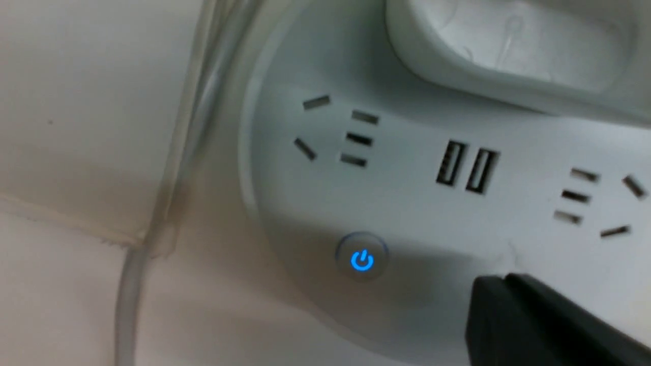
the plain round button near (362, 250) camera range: 135mm.
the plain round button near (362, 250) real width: 16mm.
